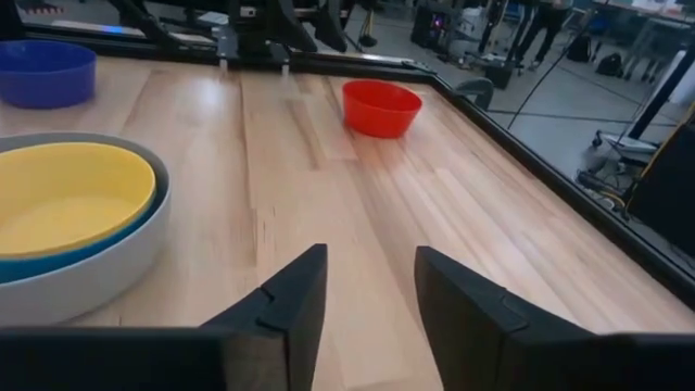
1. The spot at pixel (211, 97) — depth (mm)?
The spot at pixel (211, 97) sits about 513 mm away.
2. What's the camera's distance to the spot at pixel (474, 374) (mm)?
Its depth is about 69 mm.
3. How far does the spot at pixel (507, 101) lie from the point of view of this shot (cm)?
That's 358.7 cm.
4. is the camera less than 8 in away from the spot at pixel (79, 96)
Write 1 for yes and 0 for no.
0
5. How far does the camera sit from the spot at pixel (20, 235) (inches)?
Somewhere near 9.5 in.
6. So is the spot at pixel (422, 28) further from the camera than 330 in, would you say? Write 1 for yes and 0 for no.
0
